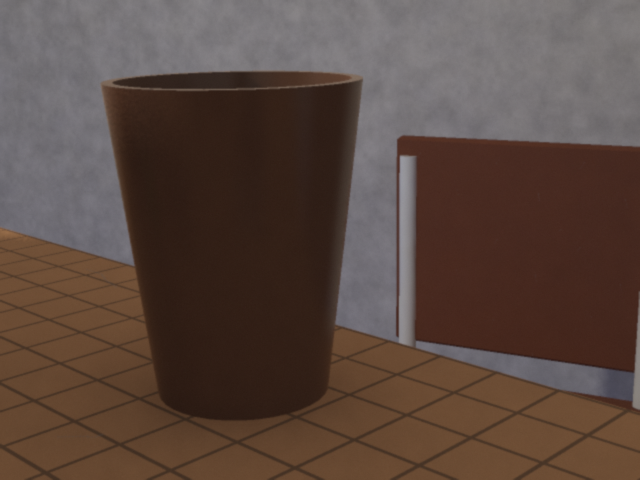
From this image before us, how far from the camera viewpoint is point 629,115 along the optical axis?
207.3cm

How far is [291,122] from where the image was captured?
0.233 m

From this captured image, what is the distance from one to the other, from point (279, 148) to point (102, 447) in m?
0.086

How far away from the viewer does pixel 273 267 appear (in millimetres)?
244

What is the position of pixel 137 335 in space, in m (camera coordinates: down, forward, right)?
(0.032, 0.325, -0.061)

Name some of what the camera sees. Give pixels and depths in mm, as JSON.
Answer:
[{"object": "cup", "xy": [237, 230], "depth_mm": 238}]

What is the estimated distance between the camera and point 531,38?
213.2 cm

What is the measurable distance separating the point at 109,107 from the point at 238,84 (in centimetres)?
5.5

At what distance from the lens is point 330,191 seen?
248 mm

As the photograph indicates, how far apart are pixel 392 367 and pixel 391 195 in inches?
81.97

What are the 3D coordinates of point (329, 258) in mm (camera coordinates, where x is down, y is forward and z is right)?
(5, 256, 2)

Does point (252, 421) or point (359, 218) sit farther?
point (359, 218)

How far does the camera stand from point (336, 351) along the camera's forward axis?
0.307 metres

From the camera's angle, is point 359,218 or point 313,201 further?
point 359,218

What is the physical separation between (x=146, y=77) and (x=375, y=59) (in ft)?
6.802

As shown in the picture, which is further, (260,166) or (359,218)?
(359,218)

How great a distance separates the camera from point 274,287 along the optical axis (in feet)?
0.806

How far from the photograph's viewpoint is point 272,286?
246 mm
